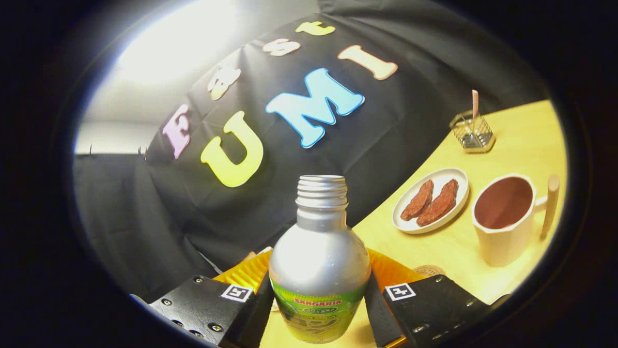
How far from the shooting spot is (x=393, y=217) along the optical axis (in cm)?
30.8

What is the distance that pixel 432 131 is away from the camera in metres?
0.556

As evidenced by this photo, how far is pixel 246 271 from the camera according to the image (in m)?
0.090

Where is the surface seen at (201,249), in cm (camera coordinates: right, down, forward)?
(-58.6, 45.0, 68.8)

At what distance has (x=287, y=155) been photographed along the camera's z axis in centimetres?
63.5

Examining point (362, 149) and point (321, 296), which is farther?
point (362, 149)

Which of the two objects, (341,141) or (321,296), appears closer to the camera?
(321,296)

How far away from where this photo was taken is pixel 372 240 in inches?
13.22

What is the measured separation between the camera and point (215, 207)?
0.678 m

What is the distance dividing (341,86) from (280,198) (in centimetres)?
58.1

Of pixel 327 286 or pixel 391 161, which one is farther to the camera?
pixel 391 161

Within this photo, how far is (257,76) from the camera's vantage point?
680 millimetres

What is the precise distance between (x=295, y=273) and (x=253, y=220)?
0.642 m

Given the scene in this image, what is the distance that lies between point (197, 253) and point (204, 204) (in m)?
0.332

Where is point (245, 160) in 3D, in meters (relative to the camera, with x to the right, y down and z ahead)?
(-0.258, -0.064, 0.657)

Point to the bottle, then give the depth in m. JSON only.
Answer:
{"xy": [320, 267], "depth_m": 0.075}

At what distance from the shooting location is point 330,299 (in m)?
0.068

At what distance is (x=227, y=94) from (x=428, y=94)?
979 mm
